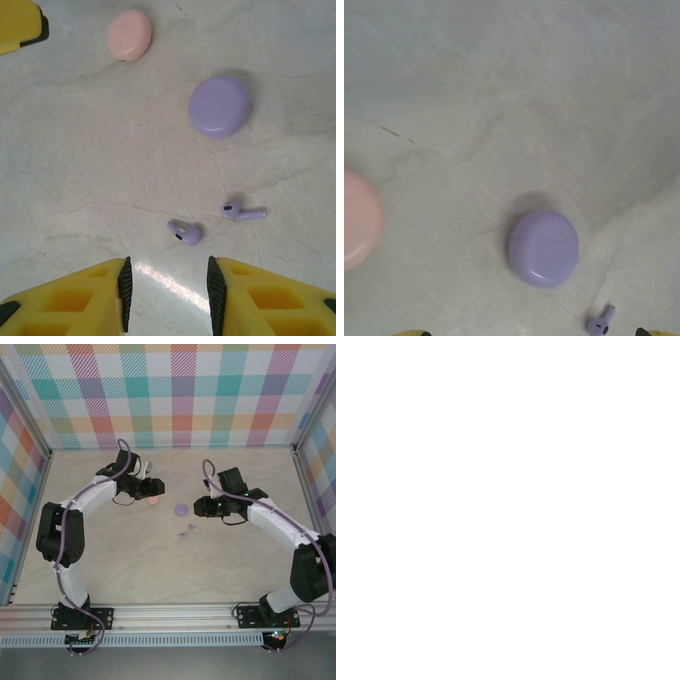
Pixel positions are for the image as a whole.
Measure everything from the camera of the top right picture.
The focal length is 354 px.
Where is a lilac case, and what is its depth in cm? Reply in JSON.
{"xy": [542, 248], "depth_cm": 21.2}
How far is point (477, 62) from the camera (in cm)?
20.9
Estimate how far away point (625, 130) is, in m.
0.287
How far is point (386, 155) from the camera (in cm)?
18.0
